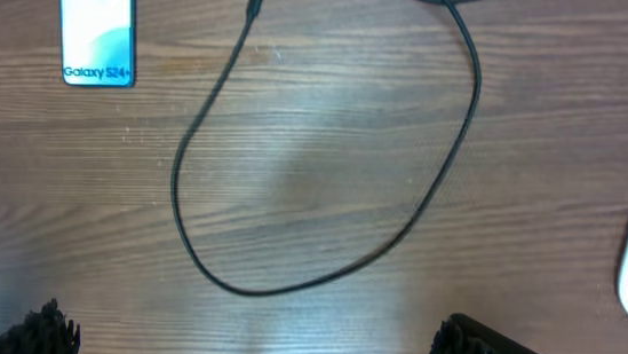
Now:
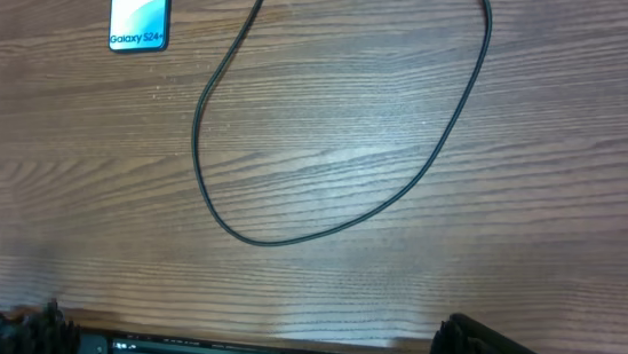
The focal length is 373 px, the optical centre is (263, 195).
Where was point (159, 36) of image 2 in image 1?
[125, 72]
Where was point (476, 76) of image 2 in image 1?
[462, 137]
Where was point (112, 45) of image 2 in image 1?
[68, 78]
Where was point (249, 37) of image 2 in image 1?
[231, 79]
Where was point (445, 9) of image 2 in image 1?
[436, 67]
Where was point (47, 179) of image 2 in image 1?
[1, 225]
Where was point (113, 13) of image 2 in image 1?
[65, 38]
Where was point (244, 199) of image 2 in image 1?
[230, 251]
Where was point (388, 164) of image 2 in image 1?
[374, 220]
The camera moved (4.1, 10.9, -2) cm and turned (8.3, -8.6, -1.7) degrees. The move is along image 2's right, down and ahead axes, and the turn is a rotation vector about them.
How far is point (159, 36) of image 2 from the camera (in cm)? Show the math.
Match in image 1: (125, 72)
Lens distortion: small
Without the rotation = (125, 72) rotated by (-8.3, 8.6, 1.7) degrees = (192, 130)
Shift in y = 130 - 36 = 94 px
Pixels from centre = 130 - 195 = -65 px
Depth = (focal length * move down - pixels from centre * move ahead) / shift = (373 * 10.9 - (-65) * (-2)) / 94 = (4065.7 - 130) / 94 = 3935.7 / 94 = 41.9 cm
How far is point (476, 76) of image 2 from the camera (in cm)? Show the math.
Match in image 1: (462, 137)
Lens distortion: small
Without the rotation = (462, 137) rotated by (-8.3, 8.6, 1.7) degrees = (539, 196)
Shift in y = 196 - 76 = 120 px
Pixels from centre = 196 - 195 = 1 px
Depth = (focal length * move down - pixels from centre * move ahead) / shift = (373 * 10.9 - 1 * (-2)) / 120 = (4065.7 - (-2)) / 120 = 4067.7 / 120 = 33.9 cm
